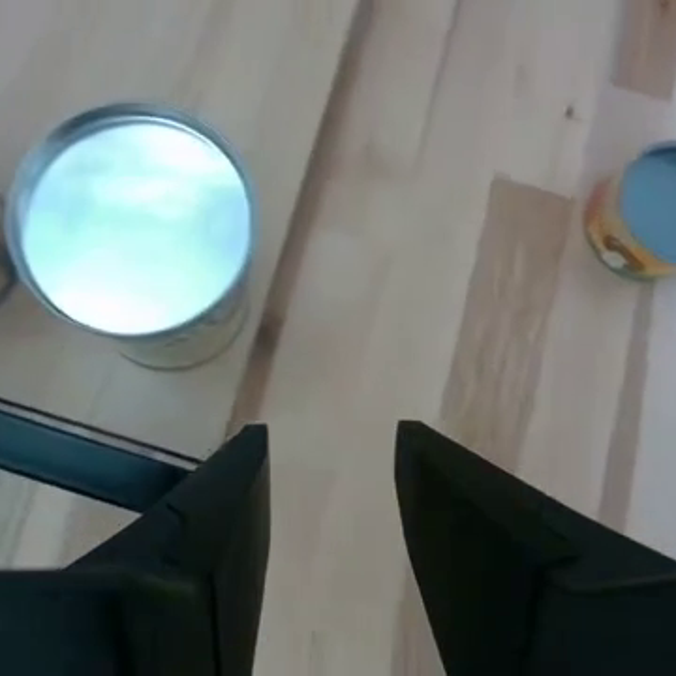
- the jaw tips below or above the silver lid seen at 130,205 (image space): below
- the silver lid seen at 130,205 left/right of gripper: left
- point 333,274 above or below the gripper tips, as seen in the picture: above
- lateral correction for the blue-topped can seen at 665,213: right
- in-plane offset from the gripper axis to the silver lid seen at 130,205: left 5.1 cm; up 3.4 cm
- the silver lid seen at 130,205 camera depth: 17.0 cm
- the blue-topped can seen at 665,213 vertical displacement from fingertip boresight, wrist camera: up 1.4 cm
